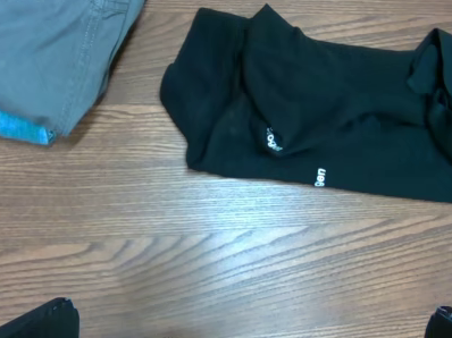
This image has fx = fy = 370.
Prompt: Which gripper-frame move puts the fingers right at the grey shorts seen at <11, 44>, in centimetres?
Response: Left by 23.4 centimeters, up by 4.2 centimeters, forward by 30.6 centimeters

